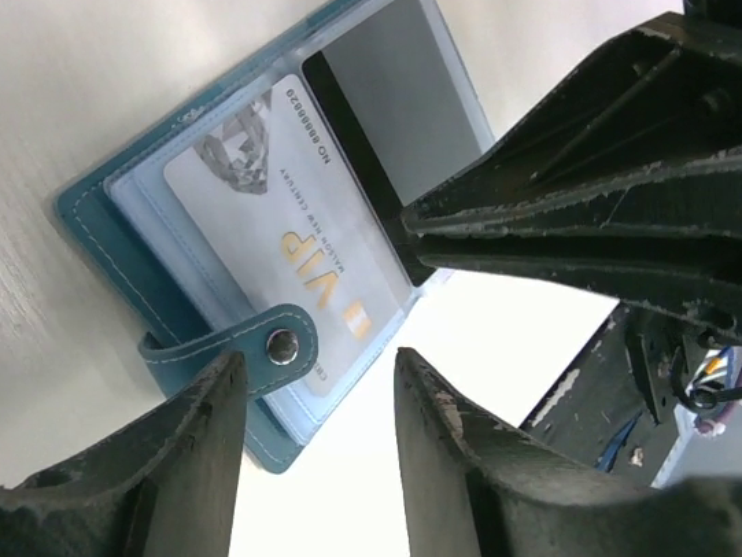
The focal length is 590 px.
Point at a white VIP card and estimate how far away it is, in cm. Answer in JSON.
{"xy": [262, 184], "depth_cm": 16.8}
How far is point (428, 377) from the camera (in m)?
0.118
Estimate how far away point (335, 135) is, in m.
0.183
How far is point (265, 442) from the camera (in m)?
0.177
